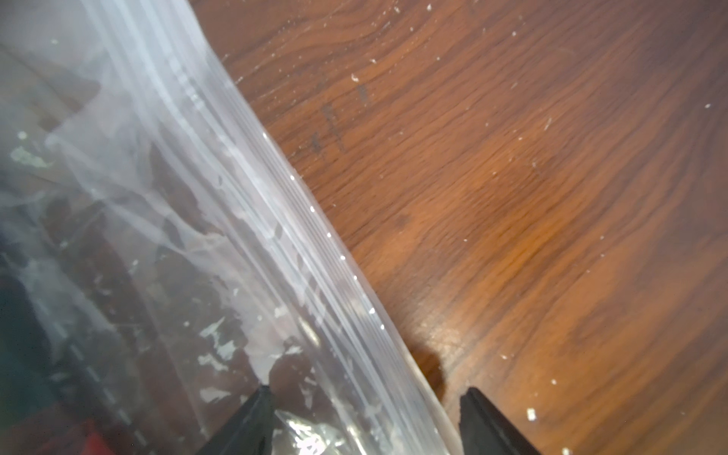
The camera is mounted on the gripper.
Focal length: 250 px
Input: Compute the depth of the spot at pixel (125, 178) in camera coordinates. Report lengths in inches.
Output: ~4 inches.
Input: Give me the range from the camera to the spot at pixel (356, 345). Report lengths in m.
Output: ~0.10 meters.
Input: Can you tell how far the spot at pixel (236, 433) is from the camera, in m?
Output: ~0.07 meters.
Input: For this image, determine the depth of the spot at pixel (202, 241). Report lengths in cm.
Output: ~10 centimeters.
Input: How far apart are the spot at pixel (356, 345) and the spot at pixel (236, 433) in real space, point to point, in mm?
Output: ~47 millimeters.
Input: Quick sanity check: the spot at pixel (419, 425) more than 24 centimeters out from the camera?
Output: No.
